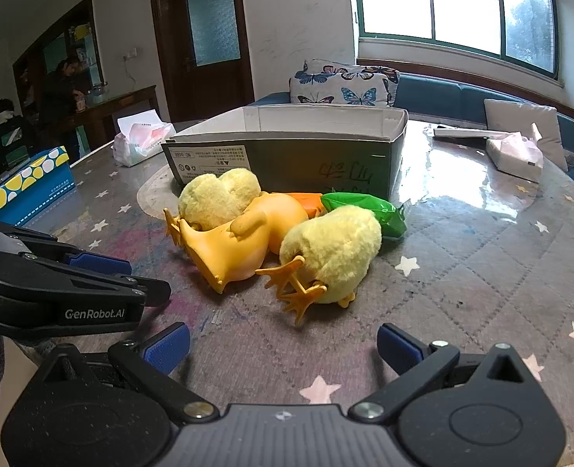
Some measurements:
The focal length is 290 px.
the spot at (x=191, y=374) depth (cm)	14.9
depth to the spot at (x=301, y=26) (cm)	169.9
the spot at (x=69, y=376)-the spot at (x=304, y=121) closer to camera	spot at (x=69, y=376)
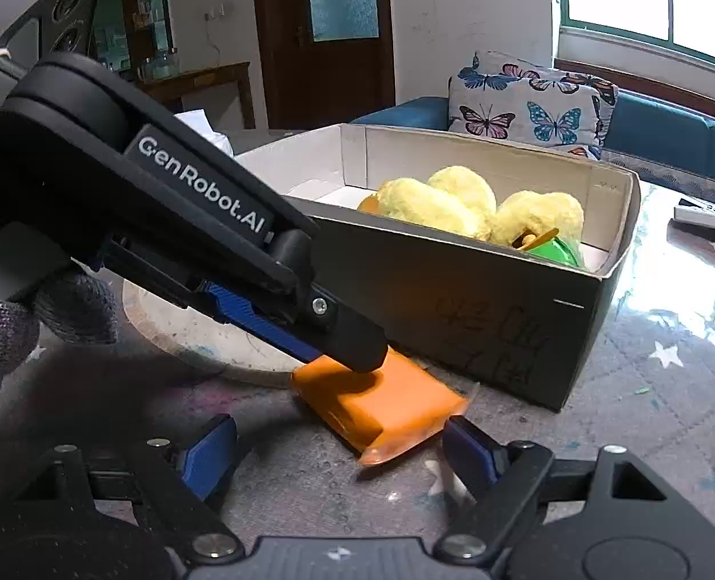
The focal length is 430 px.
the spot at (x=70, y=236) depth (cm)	9.8
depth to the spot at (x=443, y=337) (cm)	19.2
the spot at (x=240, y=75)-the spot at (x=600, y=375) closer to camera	spot at (x=600, y=375)
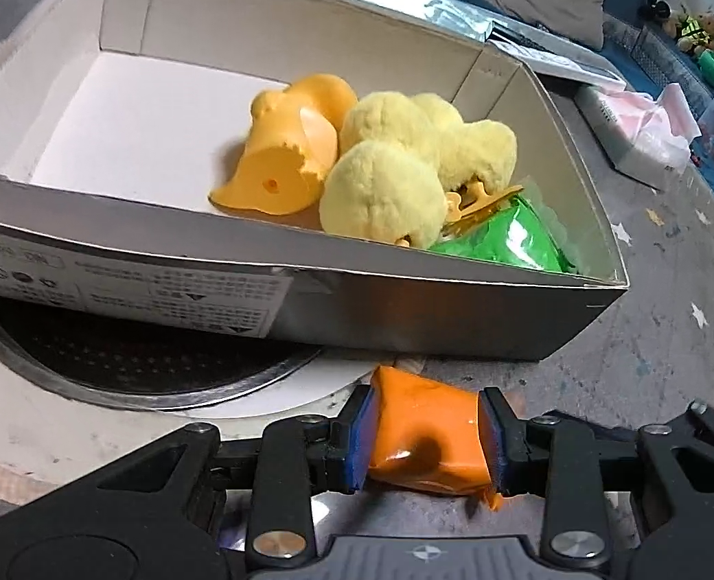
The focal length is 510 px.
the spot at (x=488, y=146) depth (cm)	24.0
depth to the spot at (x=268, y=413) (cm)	19.5
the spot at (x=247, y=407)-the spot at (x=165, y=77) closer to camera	spot at (x=247, y=407)
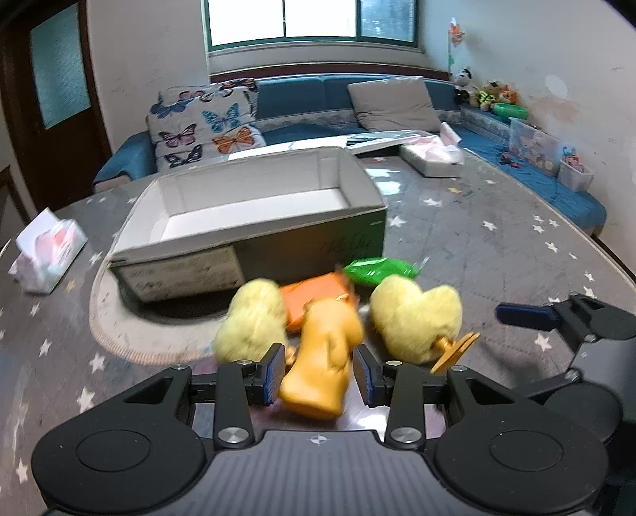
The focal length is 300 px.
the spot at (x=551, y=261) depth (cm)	31.7
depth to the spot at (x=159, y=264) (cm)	24.0
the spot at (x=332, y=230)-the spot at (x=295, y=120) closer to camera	spot at (x=332, y=230)
